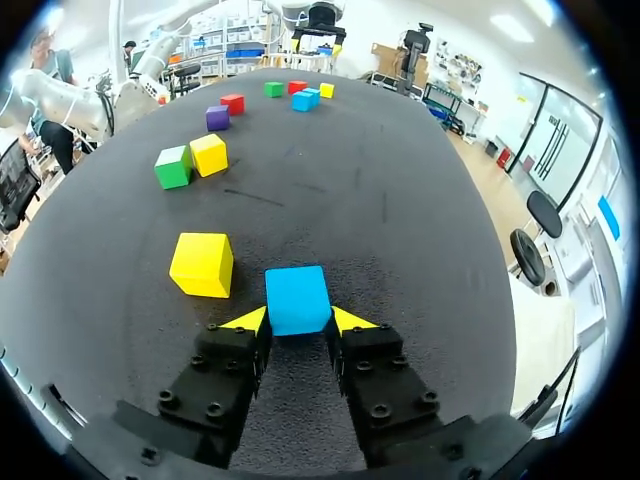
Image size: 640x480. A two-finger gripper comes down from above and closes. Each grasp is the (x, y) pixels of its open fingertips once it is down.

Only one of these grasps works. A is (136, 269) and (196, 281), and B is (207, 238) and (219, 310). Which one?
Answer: B

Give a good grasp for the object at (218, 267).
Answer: [[171, 287], [245, 275]]

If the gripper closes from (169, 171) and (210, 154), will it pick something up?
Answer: No

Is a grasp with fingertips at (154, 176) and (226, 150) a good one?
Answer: Yes

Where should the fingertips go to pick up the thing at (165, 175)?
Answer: [[155, 181], [230, 155]]

